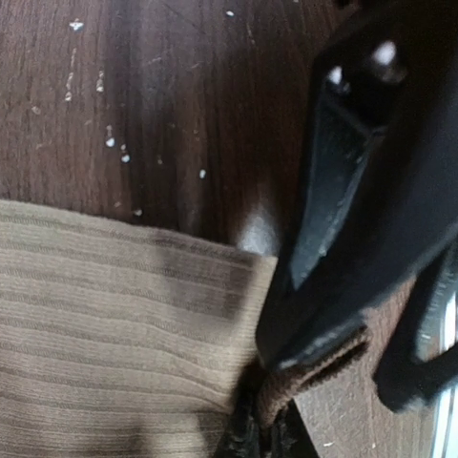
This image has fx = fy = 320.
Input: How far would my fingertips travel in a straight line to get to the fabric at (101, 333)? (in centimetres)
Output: 5.4 cm
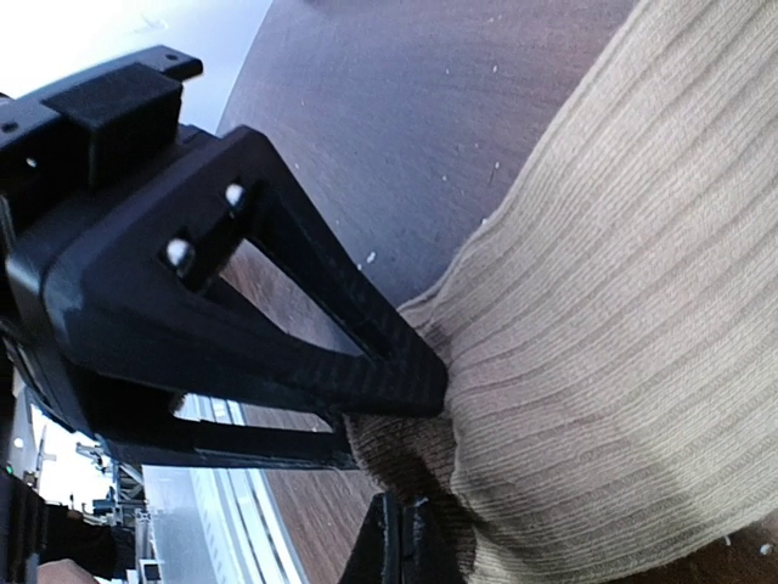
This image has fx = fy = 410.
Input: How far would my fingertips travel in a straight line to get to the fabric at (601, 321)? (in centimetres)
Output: 6.4 cm
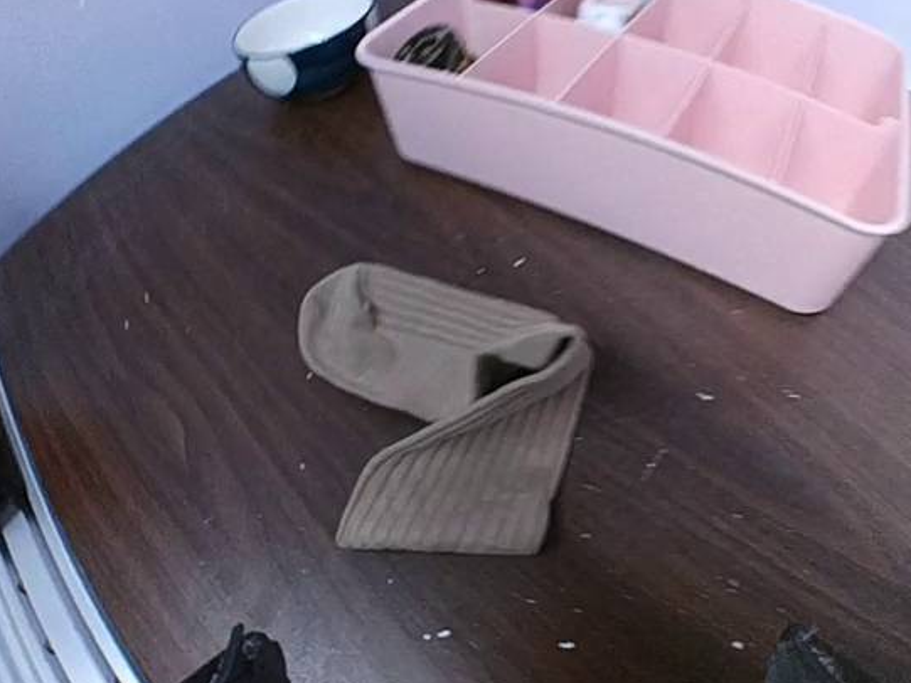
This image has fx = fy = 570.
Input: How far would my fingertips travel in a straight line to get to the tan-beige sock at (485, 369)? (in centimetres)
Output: 13.6 cm
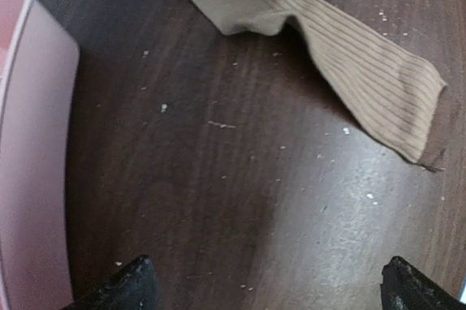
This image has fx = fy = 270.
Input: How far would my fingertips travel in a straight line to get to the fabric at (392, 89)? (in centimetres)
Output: 16.7 cm
